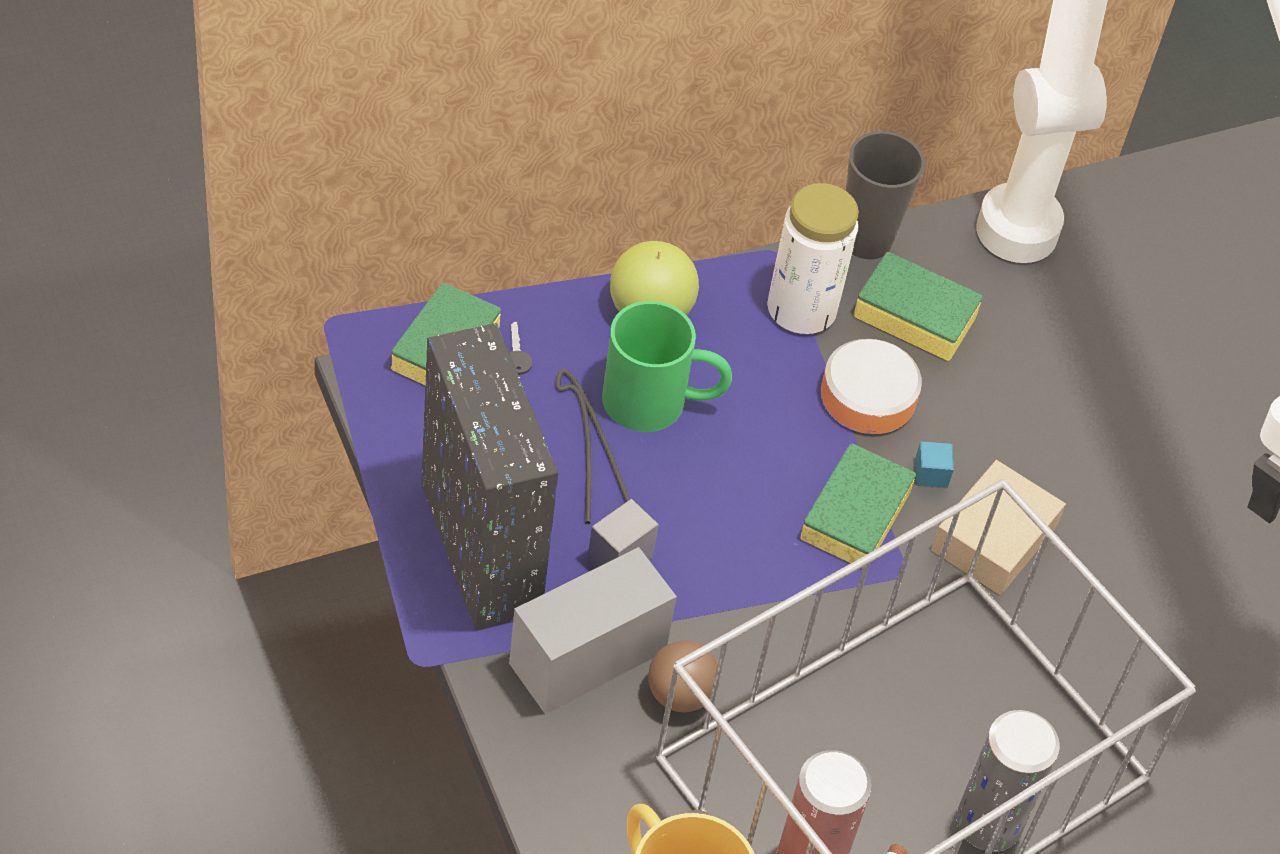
3D dist the sponge at (917, 306) to the box at (486, 473): 53 cm.
camera range to the sponge at (917, 306): 223 cm.
the spot at pixel (648, 345) vs the box at (486, 473) closest: The box at (486, 473).
the mug at (660, 382) depth value: 210 cm.
measured depth of the spot at pixel (562, 636): 193 cm.
lens-to-spot at pixel (1168, 763) distance: 200 cm.
